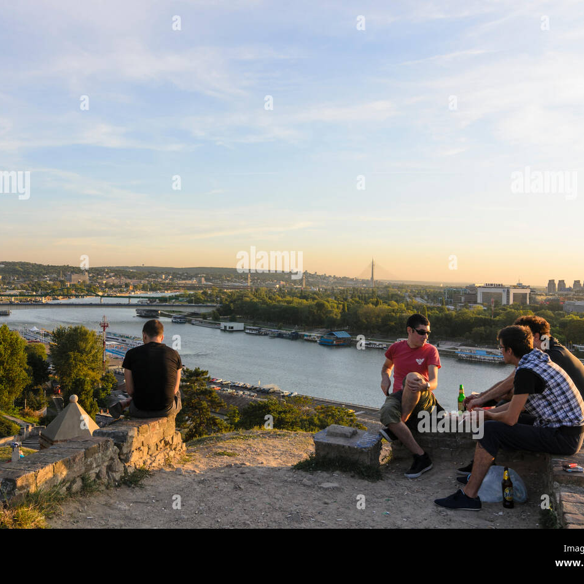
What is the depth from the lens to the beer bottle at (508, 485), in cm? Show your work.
Edges: (506, 467), (509, 508)
Actual span across the line of sight ~ 30.6 cm
Span in pixels = sqrt((509 - 506)**2 + (508 - 467)**2) = 41 px
Focal length ~ 490 px
Depth = focal length * actual span / span in pixels = 490 * 30.6 / 41 = 365.7 cm
